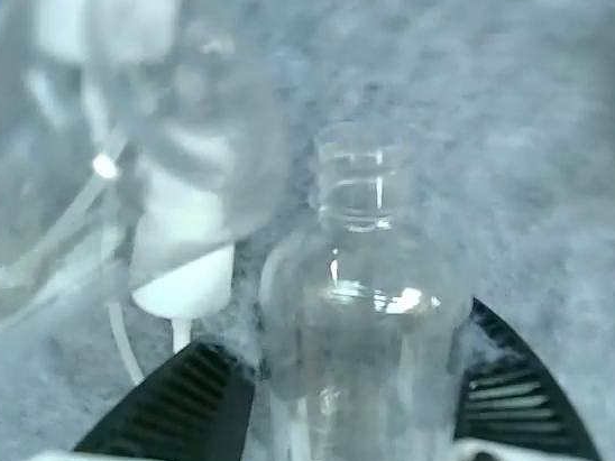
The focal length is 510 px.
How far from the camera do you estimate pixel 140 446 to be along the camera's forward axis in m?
0.100

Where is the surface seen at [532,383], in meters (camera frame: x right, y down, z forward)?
(0.047, 0.032, 0.108)

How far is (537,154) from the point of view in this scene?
115mm

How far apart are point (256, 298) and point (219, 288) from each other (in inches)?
0.49

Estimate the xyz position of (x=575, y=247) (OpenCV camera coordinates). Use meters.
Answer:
(0.064, 0.004, 0.124)

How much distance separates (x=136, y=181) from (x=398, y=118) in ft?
0.238

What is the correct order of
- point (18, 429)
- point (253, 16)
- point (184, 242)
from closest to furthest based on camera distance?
point (253, 16) → point (184, 242) → point (18, 429)

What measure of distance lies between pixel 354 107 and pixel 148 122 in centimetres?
5.4

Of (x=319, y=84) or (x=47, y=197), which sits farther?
(x=47, y=197)

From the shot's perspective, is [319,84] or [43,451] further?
[43,451]

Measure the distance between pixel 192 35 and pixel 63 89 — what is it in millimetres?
37

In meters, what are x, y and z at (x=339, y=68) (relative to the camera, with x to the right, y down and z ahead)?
(0.007, -0.034, 0.109)

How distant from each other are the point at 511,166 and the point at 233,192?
6.9 cm

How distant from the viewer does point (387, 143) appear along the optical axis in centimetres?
11.6

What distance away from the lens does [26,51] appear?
0.362 ft

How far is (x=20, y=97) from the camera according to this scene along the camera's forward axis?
11.6 centimetres

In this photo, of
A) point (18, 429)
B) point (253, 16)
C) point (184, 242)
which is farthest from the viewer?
point (18, 429)

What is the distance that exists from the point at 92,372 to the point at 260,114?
92 mm

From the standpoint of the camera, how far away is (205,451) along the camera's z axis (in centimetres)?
10.2

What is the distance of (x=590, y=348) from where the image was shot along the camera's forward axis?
0.136m

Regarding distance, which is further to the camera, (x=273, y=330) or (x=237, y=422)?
(x=273, y=330)

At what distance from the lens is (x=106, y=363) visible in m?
0.148

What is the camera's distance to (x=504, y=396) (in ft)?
0.347
